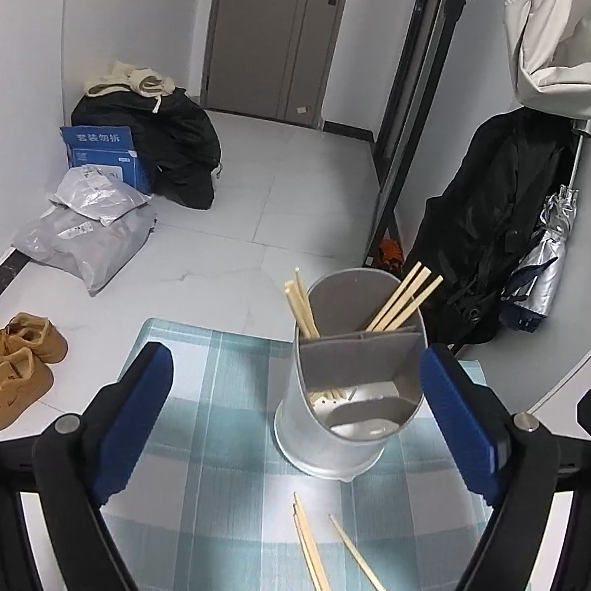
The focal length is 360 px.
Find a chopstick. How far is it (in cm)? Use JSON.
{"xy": [408, 312], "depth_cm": 28.0}
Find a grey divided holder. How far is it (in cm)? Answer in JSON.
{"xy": [330, 437], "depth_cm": 24.3}
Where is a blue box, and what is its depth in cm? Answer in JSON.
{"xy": [107, 150], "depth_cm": 109.0}
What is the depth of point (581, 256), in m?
0.409
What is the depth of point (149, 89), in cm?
110.3
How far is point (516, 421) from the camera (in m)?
0.071
